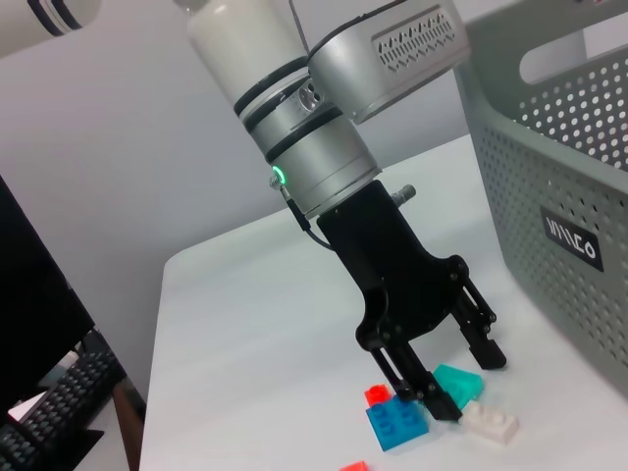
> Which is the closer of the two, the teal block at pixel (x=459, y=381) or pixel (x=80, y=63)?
the teal block at pixel (x=459, y=381)
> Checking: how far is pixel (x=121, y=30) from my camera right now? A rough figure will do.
69 cm
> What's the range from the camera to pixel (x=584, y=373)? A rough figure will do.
39 cm
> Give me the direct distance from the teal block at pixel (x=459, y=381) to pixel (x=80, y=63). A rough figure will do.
56 cm
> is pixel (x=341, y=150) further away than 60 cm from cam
no
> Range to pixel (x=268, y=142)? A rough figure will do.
34 cm
